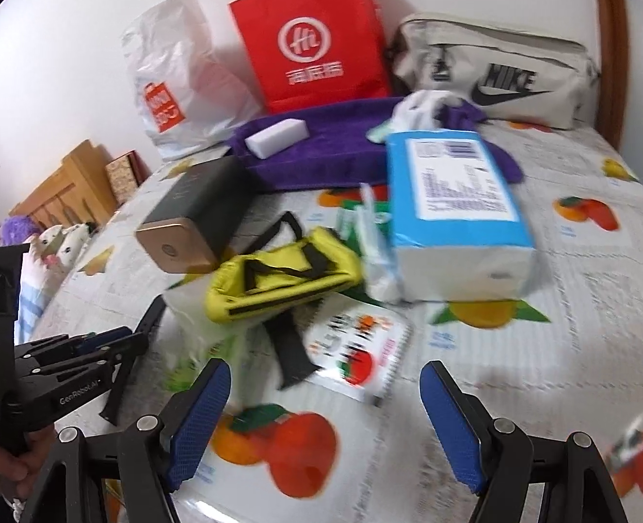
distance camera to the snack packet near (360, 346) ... 18.0 centimeters
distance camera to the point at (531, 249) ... 14.4 centimeters
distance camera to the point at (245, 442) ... 15.6 centimeters
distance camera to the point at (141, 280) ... 29.9 centimeters
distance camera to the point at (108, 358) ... 16.7 centimeters
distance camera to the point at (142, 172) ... 84.5 centimeters
